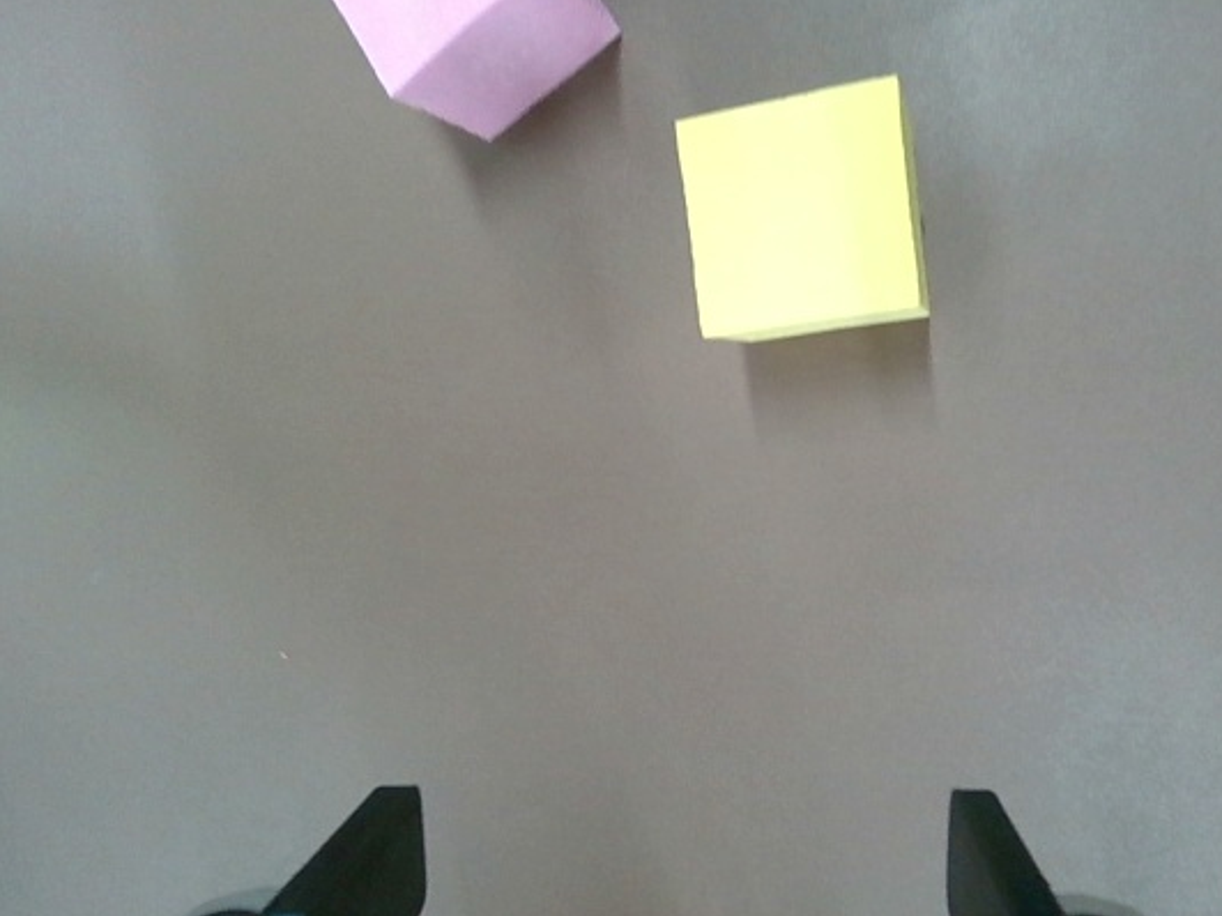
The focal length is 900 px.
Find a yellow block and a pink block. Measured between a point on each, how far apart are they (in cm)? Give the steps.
Yellow block: at (797, 182), depth ≈ 24.3 cm
Pink block: at (470, 26), depth ≈ 26.1 cm
Gap across the image ≈ 10.9 cm
Depth gap = 26.1 - 24.3 = 1.8 cm
Total distance = sqrt(gap across the image^2 + depth gap^2) = sqrt(10.9^2 + 1.8^2) = 11.0 cm
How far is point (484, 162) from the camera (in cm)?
32.9
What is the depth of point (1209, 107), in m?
0.267
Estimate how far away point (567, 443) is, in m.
0.339
